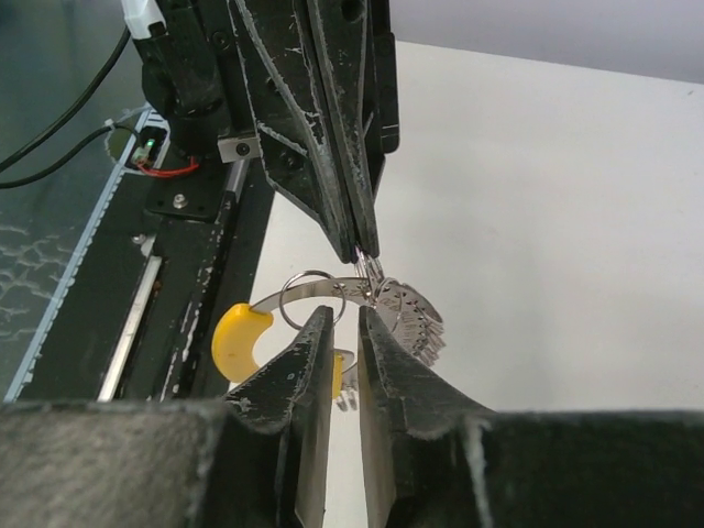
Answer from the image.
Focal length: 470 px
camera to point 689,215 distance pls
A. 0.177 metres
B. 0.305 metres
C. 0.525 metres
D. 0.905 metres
C
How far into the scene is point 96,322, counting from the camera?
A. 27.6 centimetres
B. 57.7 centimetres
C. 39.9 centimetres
C
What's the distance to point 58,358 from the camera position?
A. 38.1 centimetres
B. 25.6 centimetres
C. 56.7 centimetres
A
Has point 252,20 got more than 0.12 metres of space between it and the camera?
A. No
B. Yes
B
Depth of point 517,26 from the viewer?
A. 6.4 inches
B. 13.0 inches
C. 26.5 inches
C
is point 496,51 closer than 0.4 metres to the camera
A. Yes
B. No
B
